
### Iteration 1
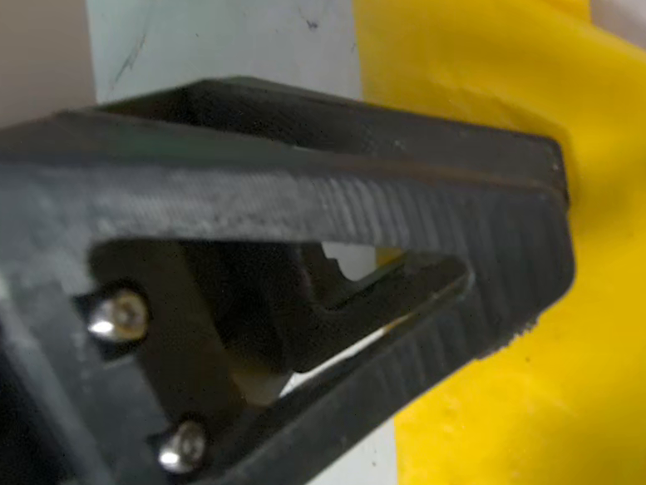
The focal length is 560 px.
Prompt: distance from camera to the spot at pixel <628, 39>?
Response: 100 millimetres from the camera.

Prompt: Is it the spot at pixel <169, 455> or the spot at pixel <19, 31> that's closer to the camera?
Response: The spot at pixel <169, 455>, it seems.


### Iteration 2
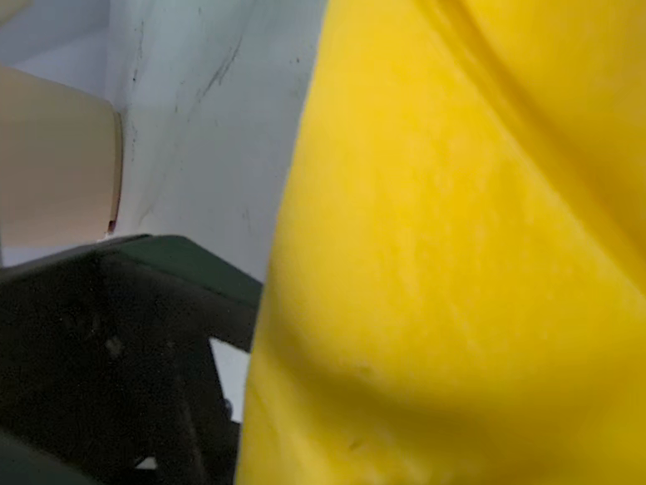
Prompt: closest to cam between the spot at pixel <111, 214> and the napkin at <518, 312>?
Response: Closer: the napkin at <518, 312>

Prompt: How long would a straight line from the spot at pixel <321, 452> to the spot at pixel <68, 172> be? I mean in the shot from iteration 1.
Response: The distance is about 50 millimetres.

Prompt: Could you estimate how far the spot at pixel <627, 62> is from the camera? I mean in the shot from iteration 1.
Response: That's 94 millimetres.

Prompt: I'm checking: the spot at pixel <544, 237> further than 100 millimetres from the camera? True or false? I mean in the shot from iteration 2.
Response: false

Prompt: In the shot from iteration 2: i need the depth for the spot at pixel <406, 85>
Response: The depth is 66 millimetres.

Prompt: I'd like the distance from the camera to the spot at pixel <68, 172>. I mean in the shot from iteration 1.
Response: About 79 millimetres from the camera.

